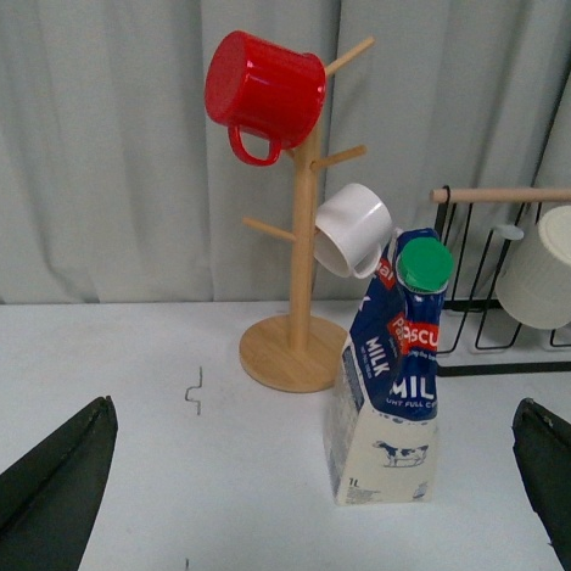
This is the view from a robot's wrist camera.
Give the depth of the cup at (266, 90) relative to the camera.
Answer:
33.3 centimeters.
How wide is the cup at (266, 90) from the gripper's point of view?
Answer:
8.7 centimeters.
